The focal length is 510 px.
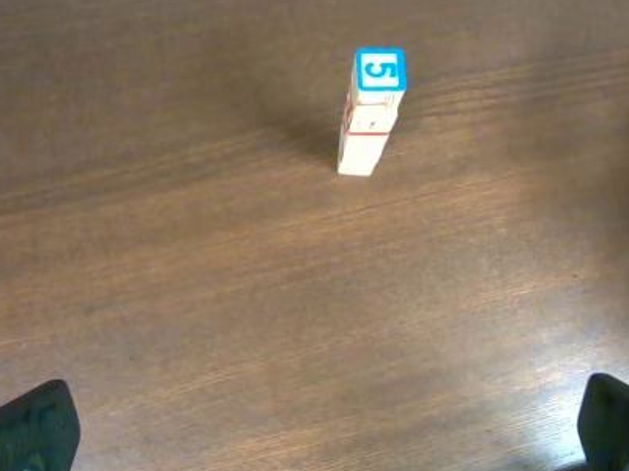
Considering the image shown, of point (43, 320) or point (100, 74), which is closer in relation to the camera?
point (43, 320)

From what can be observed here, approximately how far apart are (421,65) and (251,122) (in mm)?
172

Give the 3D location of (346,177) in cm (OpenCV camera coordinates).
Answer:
(2.9, -5.2, 45.7)

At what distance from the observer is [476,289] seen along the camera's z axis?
0.441 meters

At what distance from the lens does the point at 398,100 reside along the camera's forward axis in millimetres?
321

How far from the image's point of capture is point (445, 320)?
43.4 centimetres

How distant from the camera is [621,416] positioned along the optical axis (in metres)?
0.081

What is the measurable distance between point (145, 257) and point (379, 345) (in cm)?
21.0

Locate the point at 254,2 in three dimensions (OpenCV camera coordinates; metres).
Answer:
(-0.058, -0.226, 0.492)

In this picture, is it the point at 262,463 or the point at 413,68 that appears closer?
the point at 262,463

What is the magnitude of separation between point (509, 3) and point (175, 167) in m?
0.366

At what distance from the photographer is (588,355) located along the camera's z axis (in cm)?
43.2

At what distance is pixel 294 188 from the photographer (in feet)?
1.489

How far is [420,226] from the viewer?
1.478 ft

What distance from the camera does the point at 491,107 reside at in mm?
476

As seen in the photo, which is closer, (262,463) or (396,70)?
(396,70)

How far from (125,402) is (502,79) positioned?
0.441 metres

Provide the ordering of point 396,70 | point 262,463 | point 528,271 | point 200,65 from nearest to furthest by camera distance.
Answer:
point 396,70
point 262,463
point 528,271
point 200,65

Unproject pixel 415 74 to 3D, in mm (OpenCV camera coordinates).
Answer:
(96, -153, 481)

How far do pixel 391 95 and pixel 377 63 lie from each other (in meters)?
0.021

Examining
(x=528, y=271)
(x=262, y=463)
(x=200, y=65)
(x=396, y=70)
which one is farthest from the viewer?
(x=200, y=65)

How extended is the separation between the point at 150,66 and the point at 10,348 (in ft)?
0.884

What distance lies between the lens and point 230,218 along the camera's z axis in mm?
446
